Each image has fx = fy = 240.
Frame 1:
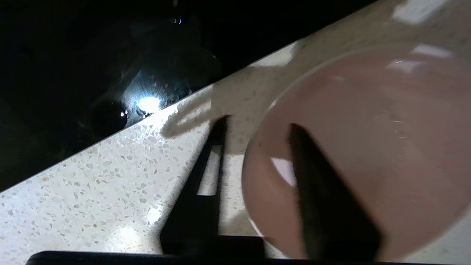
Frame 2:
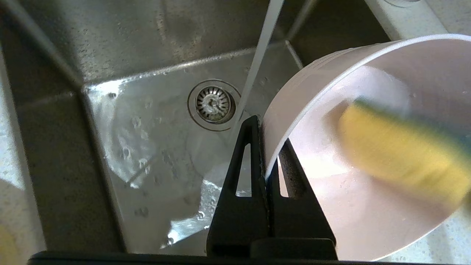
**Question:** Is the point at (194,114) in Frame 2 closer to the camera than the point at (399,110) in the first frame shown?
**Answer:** no

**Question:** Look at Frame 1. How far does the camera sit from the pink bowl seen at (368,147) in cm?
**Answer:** about 16.3 centimeters

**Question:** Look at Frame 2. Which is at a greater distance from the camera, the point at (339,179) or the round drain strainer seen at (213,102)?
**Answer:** the round drain strainer seen at (213,102)

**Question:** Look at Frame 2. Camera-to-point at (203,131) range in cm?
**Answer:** about 49.0 centimeters

